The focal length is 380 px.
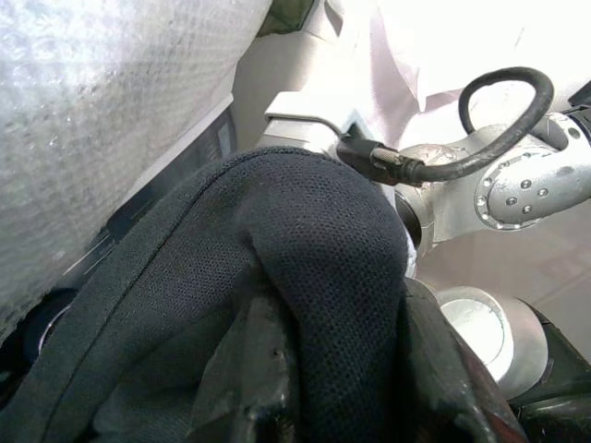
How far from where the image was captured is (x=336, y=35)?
378 millimetres

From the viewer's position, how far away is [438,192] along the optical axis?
209 millimetres

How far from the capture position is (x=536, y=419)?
26.0 centimetres

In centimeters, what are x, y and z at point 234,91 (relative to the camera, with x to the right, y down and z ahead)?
(-7.4, -14.9, 43.5)

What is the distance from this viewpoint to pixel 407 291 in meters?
0.076

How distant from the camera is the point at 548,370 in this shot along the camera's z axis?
0.272 m

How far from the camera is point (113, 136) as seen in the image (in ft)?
0.568

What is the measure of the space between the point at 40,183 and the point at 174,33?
0.091 m

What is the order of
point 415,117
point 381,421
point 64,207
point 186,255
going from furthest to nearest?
point 415,117, point 64,207, point 186,255, point 381,421

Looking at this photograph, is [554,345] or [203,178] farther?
[554,345]

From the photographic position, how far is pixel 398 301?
0.238ft

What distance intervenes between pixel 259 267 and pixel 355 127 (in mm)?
86

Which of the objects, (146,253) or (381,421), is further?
(146,253)

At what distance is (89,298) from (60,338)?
0.065 ft

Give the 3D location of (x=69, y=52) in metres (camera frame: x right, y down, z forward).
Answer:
(-0.076, -0.056, 0.124)

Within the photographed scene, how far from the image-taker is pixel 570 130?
183 millimetres

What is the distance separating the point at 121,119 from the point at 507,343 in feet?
0.950

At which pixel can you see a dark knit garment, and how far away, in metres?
(305, 240), 0.070 metres
